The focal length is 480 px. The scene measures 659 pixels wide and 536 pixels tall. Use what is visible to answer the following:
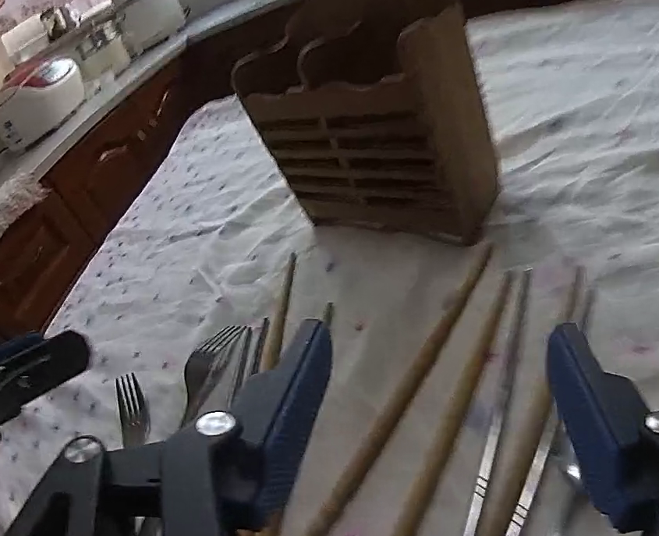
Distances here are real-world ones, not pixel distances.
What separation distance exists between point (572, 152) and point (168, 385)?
338 millimetres

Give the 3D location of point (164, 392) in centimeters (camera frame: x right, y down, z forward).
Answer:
(-12.0, 9.0, 32.3)

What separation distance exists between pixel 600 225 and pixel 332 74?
188 mm

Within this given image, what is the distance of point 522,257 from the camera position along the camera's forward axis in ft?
0.877

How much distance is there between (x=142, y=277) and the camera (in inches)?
17.82

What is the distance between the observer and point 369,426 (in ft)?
0.779

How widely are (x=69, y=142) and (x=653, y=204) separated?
4.107 ft

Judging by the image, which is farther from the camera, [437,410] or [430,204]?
[430,204]

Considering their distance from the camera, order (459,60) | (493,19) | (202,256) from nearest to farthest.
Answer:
(459,60) < (202,256) < (493,19)

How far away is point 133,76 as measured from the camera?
1.301m

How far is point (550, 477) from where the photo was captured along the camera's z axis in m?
0.175

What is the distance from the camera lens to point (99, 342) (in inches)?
16.11

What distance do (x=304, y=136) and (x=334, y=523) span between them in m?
0.233

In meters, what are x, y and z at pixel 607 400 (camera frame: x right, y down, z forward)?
(0.050, 0.026, 0.076)

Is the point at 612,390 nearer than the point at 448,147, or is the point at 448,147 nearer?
the point at 612,390

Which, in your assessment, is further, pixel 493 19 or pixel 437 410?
pixel 493 19

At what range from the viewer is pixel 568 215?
270 mm

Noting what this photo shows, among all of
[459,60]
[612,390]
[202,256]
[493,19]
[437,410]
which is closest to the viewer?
[612,390]

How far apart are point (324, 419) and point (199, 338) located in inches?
5.36

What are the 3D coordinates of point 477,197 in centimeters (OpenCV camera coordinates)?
(9.4, -4.4, 29.3)

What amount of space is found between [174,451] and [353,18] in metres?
0.292

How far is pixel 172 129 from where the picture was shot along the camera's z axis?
141.2cm

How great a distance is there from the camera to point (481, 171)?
0.954 ft
